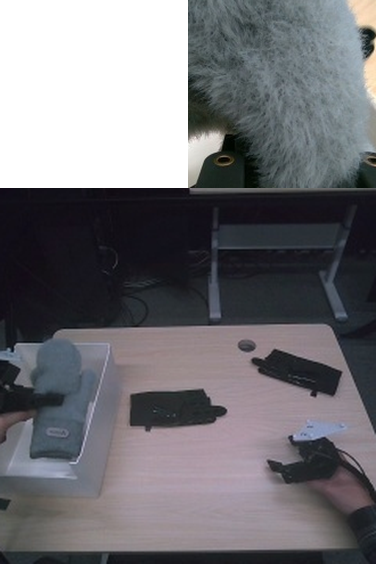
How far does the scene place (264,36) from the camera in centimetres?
6.8

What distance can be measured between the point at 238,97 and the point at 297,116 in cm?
1.7

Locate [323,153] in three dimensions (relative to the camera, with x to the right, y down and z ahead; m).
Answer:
(0.011, 0.017, 0.070)

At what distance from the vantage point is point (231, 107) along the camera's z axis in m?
0.070

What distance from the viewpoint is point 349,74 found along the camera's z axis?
0.075 metres

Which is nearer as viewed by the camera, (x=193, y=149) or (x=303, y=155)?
(x=303, y=155)

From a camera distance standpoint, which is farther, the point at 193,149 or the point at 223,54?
the point at 193,149

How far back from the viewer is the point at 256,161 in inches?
2.84

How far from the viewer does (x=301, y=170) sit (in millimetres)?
69

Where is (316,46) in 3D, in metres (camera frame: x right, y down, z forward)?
(0.009, -0.013, 0.071)

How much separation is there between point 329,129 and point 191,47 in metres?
0.045

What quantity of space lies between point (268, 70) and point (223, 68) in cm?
1.2

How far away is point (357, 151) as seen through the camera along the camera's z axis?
74 mm

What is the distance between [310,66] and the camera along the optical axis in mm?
70

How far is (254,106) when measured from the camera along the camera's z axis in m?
0.069

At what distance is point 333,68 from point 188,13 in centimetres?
4.3

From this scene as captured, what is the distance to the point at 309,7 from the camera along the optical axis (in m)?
0.070

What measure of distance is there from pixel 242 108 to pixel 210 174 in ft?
0.067

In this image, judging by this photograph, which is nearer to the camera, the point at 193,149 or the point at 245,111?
the point at 245,111

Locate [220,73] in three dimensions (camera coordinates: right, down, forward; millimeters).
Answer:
(-17, -6, 68)
